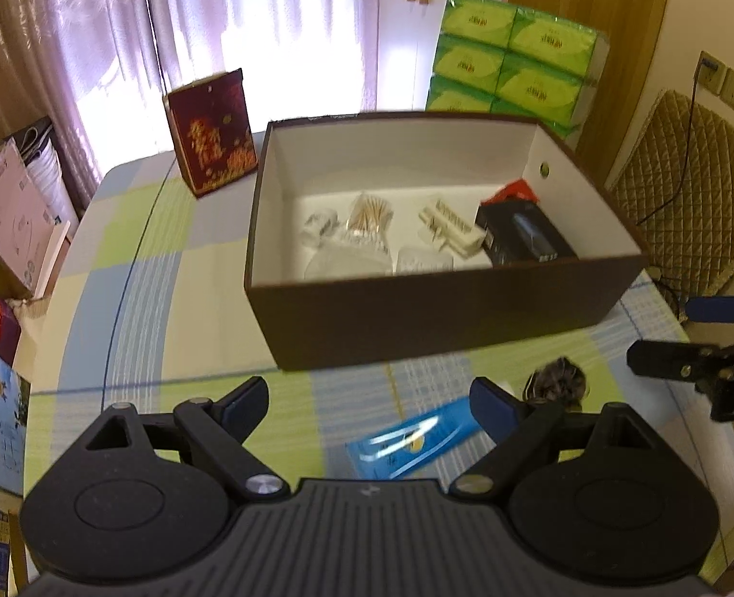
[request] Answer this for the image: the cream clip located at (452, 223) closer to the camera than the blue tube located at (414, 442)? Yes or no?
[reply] No
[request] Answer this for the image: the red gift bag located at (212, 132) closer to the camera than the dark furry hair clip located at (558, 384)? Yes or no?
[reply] No
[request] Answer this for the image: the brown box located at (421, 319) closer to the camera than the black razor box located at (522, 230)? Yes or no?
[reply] Yes
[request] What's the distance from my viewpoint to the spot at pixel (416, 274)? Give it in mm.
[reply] 222 mm
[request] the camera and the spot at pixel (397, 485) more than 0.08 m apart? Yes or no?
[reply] No
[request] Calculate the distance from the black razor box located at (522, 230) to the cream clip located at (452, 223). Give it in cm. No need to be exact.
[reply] 8 cm
